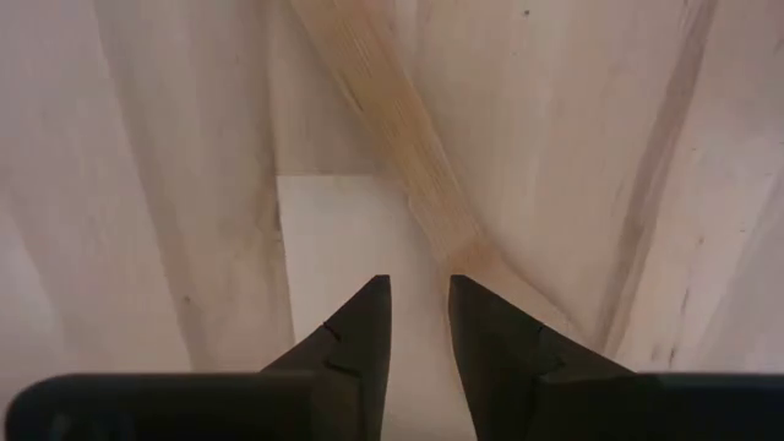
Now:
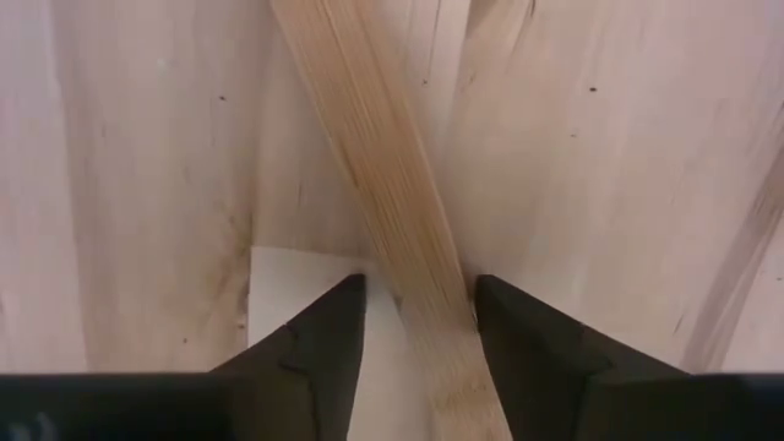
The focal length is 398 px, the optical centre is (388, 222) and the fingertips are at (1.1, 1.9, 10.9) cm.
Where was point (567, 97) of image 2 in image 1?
[507, 21]
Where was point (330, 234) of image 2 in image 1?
[339, 155]
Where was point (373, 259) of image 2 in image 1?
[381, 173]
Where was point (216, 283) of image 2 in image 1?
[254, 211]
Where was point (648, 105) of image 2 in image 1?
[571, 21]
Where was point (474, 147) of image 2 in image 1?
[440, 72]
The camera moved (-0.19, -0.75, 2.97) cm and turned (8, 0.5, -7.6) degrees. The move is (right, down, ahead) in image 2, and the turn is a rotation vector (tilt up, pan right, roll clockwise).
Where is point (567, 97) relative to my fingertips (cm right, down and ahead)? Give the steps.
Match in image 1: (507, 21)
Lens distortion: small
With the camera's turn undone = (507, 21) rotated by (-8, -0.5, 7.6) degrees = (517, 103)
Parallax in x = 517 - 567 = -50 px
Pixels from centre = 517 - 388 = 129 px
Depth = (focal length * move right - pixels from centre * move ahead) / parallax = (398 * (-0.19) - 129 * 2.97) / (-50) = (-75.62 - 383.13) / (-50) = -458.75 / (-50) = 9.2 cm
Right of the camera = (x - centre x) * depth / focal length = (567 - 388) * 9.2 / 398 = 4.1 cm
Down from the camera = (y - centre y) * depth / focal length = (97 - 222) * 9.2 / 398 = -2.9 cm
Offset = (right, down, depth) - fingertips = (4.1, -2.9, 9.2) - (1.1, 1.9, 10.9) = (3.0, -4.8, -1.7) cm
If I closed now, would that point be between the fingertips? no
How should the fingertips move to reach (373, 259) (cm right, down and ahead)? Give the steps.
Match in image 1: (381, 173)
Lens distortion: small
With the camera's turn undone = (381, 173) rotated by (-8, -0.5, 7.6) degrees = (380, 228)
Parallax in y = 228 - 259 = -31 px
Pixels from centre = 228 - 222 = 6 px
Depth = (focal length * move down - pixels from centre * move ahead) / parallax = (398 * (-0.75) - 6 * 2.97) / (-31) = (-298.5 - 17.82) / (-31) = -316.32 / (-31) = 10.2 cm
Right of the camera = (x - centre x) * depth / focal length = (373 - 388) * 10.2 / 398 = -0.4 cm
Down from the camera = (y - centre y) * depth / focal length = (259 - 222) * 10.2 / 398 = 0.9 cm
Offset = (right, down, depth) - fingertips = (-0.4, 0.9, 10.2) - (1.1, 1.9, 10.9) = (-1.5, -1.0, -0.7) cm
If I closed now, would that point be between the fingertips? maybe
